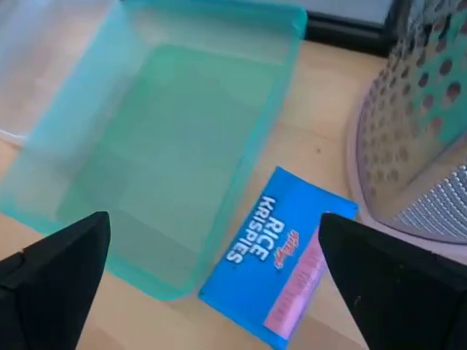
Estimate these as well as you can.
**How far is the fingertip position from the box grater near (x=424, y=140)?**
13.3 cm

